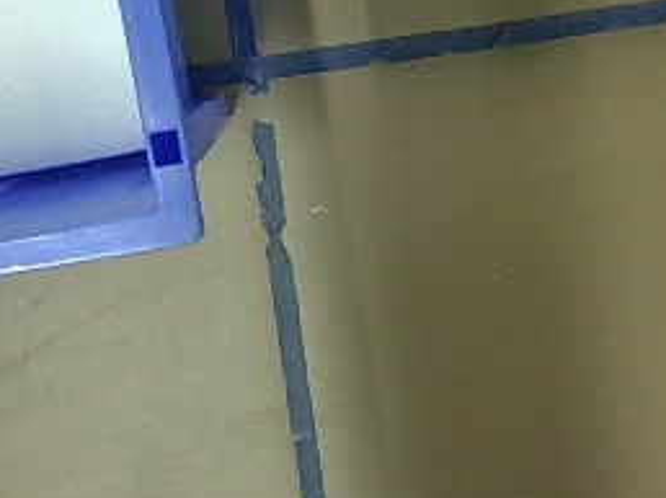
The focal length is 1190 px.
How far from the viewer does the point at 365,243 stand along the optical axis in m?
0.500

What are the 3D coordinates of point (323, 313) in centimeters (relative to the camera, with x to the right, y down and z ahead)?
(-0.4, 2.7, 50.7)

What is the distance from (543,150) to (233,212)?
13.1 cm

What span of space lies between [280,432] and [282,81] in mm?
149

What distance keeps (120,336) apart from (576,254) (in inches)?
7.64

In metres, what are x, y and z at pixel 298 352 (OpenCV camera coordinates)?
(-0.014, 0.043, 0.510)

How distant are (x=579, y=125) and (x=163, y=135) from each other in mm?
205

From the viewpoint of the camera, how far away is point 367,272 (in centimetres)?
50.3

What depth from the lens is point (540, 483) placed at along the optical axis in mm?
520

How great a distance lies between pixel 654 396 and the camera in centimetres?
51.2

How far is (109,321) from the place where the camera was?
508mm

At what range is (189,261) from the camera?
503 mm

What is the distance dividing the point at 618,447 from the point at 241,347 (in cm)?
16.6

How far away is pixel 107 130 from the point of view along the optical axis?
456mm

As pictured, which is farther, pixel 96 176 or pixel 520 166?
pixel 520 166

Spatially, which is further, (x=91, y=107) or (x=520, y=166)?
(x=520, y=166)

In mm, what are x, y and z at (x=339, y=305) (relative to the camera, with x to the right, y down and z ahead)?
(3, 23, 506)

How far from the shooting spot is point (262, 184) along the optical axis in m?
0.496

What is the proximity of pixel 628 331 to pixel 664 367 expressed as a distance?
2.2 centimetres

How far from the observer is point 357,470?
1.707 feet
